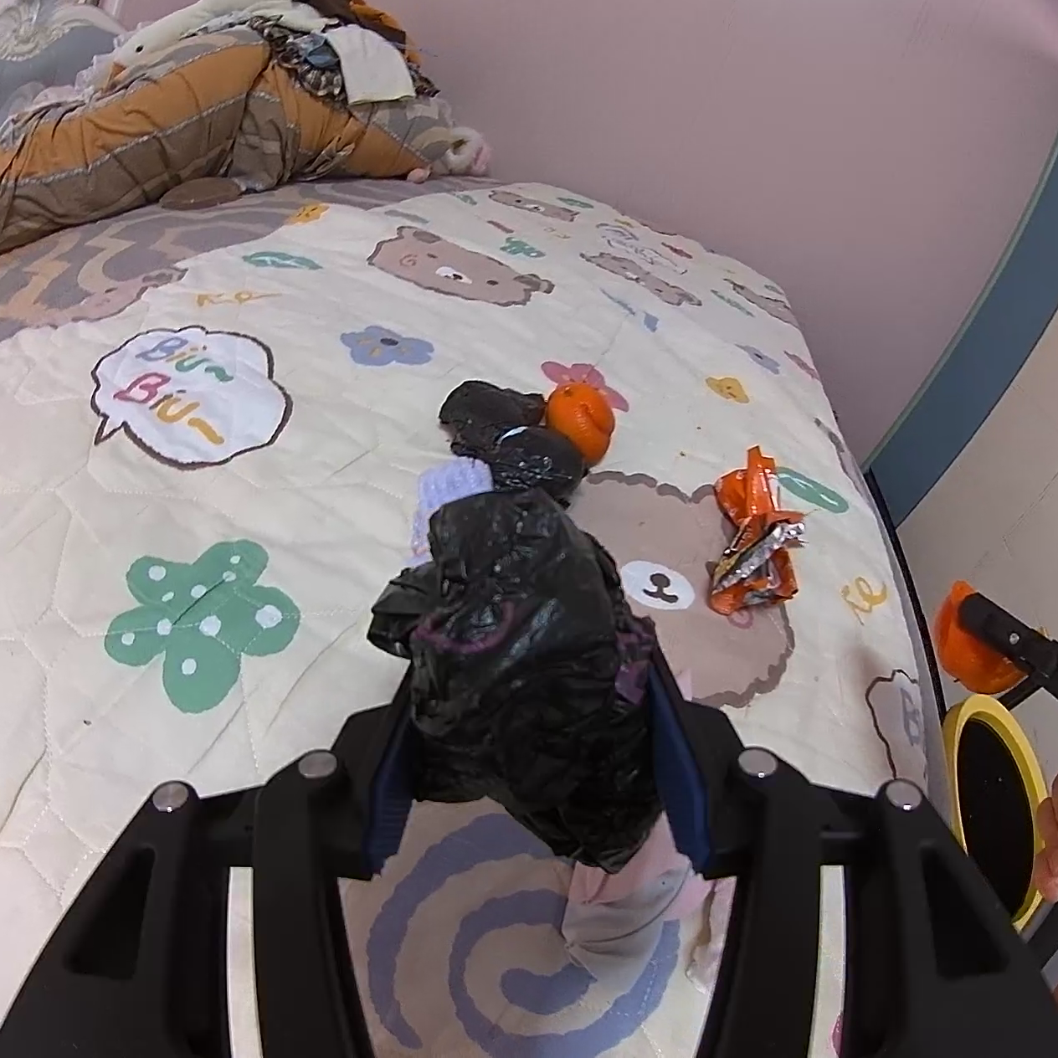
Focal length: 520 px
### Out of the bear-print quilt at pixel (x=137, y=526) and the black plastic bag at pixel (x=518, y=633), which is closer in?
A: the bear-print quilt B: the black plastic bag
B

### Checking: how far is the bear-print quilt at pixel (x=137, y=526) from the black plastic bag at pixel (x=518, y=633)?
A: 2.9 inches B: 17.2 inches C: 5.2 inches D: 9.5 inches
D

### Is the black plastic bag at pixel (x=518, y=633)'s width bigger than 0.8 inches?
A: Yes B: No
A

